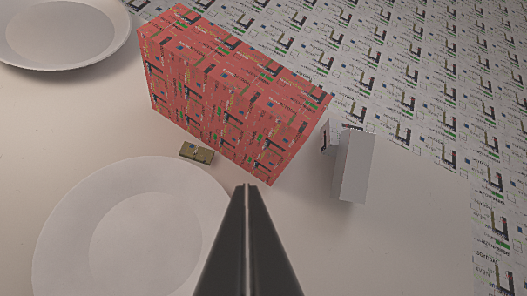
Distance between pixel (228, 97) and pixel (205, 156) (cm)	14
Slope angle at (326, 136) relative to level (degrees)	88
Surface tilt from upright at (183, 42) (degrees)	90
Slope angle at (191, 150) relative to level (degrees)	0
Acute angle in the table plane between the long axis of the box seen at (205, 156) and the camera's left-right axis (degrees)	14
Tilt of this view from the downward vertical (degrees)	33
